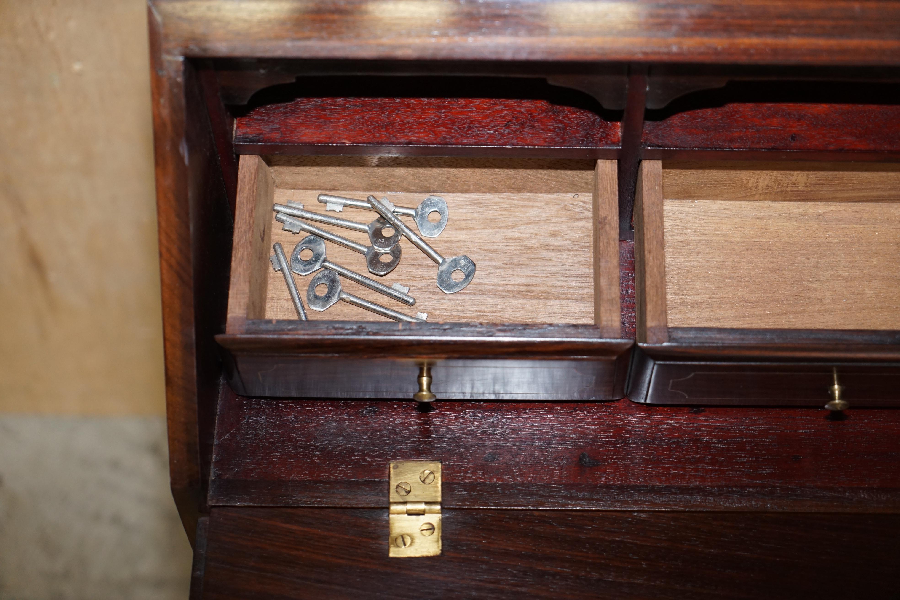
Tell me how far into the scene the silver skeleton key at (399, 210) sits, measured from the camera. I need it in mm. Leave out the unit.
502
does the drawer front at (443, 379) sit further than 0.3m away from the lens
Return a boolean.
true
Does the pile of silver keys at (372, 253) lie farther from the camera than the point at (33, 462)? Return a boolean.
false
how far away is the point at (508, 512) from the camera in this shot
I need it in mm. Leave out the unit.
460
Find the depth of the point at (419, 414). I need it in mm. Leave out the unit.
484
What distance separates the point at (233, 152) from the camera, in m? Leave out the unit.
0.46
